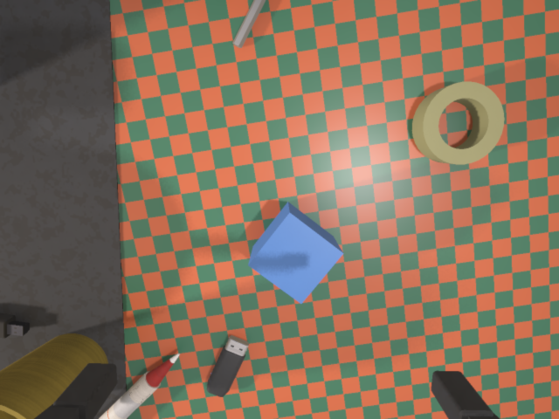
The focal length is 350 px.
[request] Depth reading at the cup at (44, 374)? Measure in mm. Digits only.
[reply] 217
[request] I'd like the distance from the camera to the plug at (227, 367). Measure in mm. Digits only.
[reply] 266
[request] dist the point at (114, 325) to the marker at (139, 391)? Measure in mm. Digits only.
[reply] 53
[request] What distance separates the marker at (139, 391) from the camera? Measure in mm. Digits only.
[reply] 263
